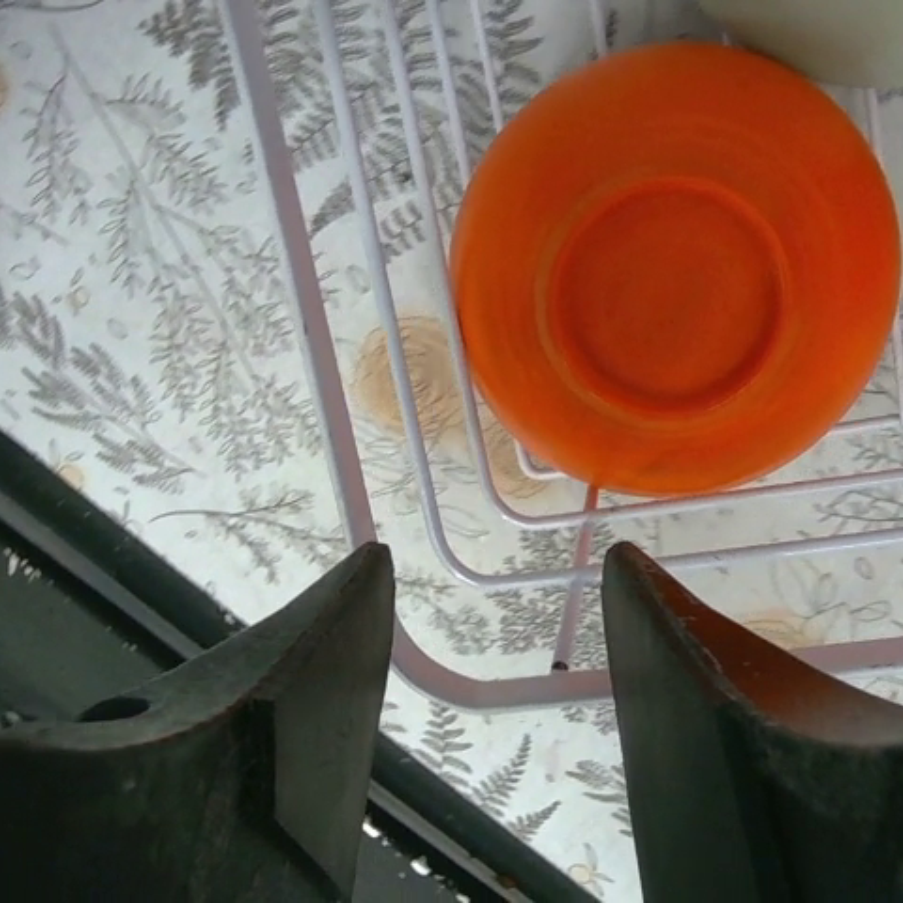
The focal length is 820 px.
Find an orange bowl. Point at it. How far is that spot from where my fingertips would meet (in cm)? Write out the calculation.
Where the fingertips would meet: pixel (496, 561), depth: about 14.9 cm
Orange bowl: pixel (678, 254), depth: about 15.9 cm
Ahead = object depth - fingertip depth = 15.9 - 14.9 = 1.0 cm
Right of the fingertips: about 3.5 cm
Down from the fingertips: about -5.9 cm
Straight-line distance = sqrt(ahead^2 + right^2 + down^2) = sqrt(1.0^2 + 3.5^2 + (-5.9)^2) = 6.9 cm
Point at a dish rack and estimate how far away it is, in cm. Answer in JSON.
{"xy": [555, 687], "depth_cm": 27.6}
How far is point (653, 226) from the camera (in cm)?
15.8
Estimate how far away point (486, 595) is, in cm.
27.5
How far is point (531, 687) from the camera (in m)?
0.28
